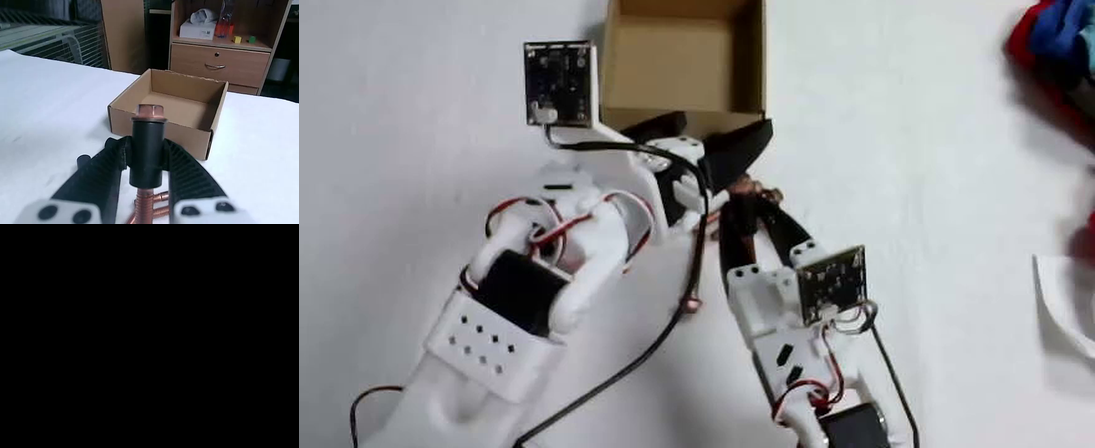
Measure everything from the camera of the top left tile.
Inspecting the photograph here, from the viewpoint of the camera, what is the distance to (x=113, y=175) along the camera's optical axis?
0.324 ft

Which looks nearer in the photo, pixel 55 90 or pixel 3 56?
pixel 55 90

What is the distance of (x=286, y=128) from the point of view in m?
0.35

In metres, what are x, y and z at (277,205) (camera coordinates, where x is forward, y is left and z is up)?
(0.232, -0.136, -0.103)

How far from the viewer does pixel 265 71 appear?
1.08 metres

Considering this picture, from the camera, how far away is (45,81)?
1.580 feet

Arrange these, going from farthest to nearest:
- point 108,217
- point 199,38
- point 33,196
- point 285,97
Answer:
1. point 285,97
2. point 199,38
3. point 33,196
4. point 108,217

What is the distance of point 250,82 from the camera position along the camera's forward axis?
1.14m

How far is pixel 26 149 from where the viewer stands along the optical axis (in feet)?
0.98

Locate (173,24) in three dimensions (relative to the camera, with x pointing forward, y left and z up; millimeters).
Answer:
(1176, -109, 486)

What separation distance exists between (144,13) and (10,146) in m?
1.40

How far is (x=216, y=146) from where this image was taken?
310mm

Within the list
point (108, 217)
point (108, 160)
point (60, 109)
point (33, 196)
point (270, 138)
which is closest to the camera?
point (108, 217)

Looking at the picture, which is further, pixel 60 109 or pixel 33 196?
pixel 60 109

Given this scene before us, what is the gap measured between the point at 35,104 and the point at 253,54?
1.01 meters

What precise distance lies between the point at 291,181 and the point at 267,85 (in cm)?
186.9

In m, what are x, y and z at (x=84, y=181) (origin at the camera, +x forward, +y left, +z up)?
(0.092, 0.030, -0.030)

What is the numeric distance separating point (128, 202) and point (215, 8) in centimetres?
129.1

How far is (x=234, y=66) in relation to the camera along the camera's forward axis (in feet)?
3.69

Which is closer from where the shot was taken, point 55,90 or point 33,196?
point 33,196

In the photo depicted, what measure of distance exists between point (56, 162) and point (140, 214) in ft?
0.63

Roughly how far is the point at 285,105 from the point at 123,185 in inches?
13.44

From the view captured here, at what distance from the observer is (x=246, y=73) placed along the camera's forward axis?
3.678 feet
